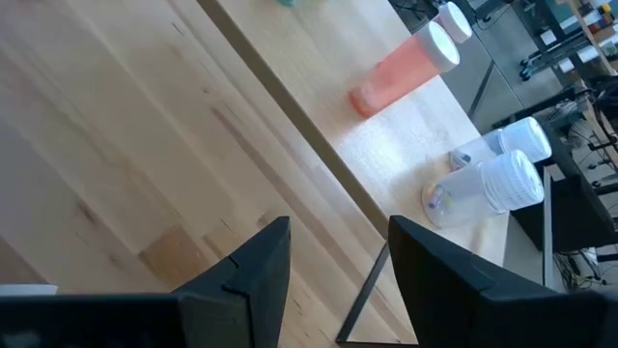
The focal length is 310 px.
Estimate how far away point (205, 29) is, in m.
0.340
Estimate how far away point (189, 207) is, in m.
0.260
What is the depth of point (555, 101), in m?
2.971
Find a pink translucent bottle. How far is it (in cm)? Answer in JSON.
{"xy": [426, 56], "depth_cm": 16.4}
